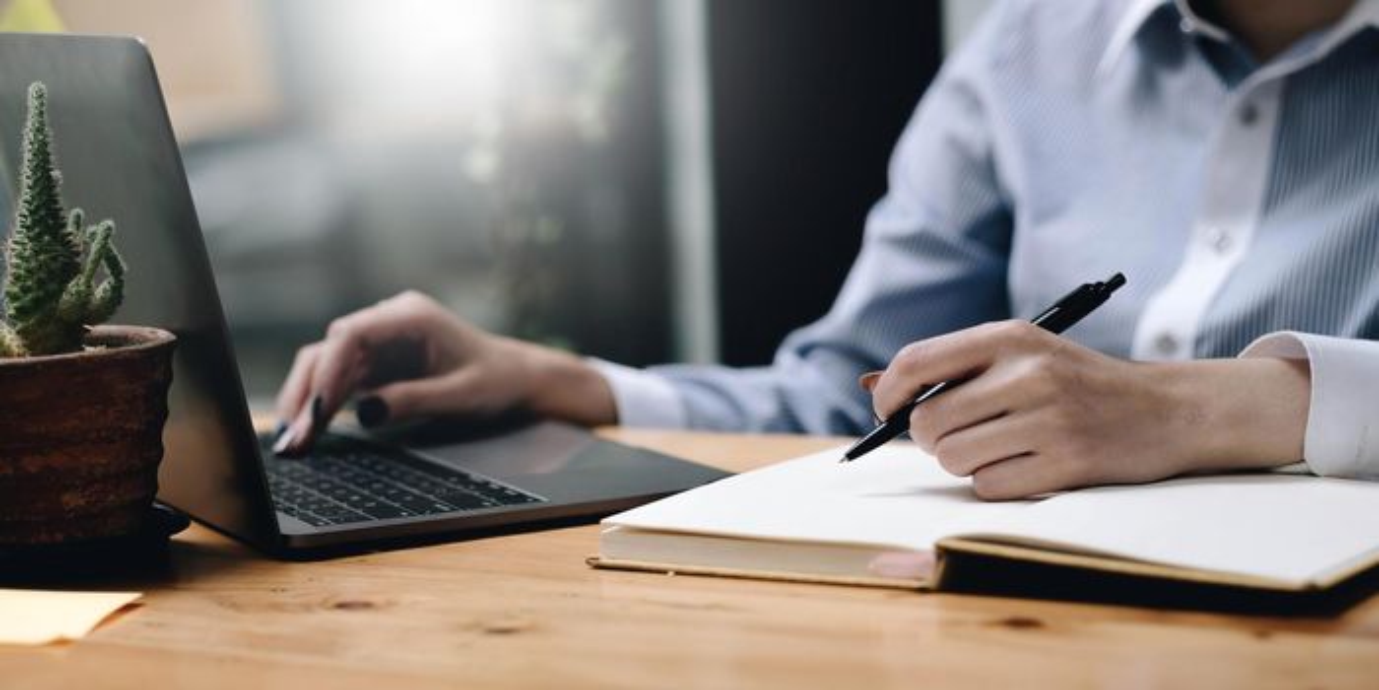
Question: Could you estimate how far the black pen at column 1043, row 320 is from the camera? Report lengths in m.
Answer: Approximately 0.835 m.

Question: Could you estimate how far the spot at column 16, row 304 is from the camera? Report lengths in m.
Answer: Approximately 0.743 m.

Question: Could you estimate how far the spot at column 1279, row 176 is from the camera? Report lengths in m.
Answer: Approximately 1.085 m.

